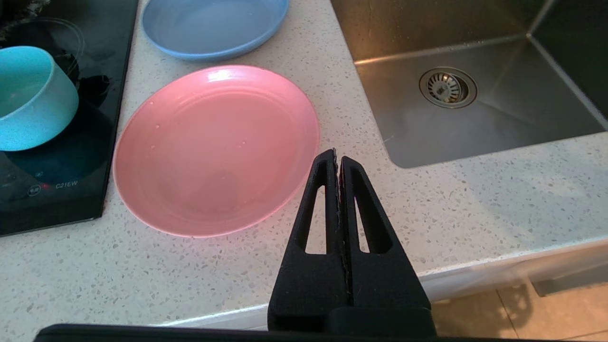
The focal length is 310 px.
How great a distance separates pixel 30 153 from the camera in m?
0.314

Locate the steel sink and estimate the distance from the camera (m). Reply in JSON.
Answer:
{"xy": [499, 128], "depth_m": 0.566}

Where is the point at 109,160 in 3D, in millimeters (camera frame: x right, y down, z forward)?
(-194, -14, 305)

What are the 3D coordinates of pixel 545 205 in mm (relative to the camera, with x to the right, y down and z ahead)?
(215, 28, 277)

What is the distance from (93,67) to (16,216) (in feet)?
0.650

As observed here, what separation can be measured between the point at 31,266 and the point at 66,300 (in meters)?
0.049

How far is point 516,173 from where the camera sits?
291 mm

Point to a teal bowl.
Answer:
(33,98)

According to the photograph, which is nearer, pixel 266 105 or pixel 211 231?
pixel 211 231

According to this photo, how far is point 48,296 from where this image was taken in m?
0.249

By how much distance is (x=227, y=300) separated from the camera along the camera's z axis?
24.2 centimetres

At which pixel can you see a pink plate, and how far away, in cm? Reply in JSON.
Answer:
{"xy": [216, 149], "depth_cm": 31.3}

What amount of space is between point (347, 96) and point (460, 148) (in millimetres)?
303

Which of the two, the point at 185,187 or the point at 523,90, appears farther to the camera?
the point at 523,90

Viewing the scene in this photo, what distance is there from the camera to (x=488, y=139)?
55.2 cm

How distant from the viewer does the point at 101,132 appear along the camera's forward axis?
323 millimetres

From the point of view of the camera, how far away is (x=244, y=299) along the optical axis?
0.242 meters

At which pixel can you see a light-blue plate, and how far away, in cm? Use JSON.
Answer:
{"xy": [214, 23], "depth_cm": 42.5}

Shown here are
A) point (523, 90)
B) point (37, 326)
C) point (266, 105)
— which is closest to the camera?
point (37, 326)

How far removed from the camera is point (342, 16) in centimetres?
58.4

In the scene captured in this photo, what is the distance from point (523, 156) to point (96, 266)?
40.2cm
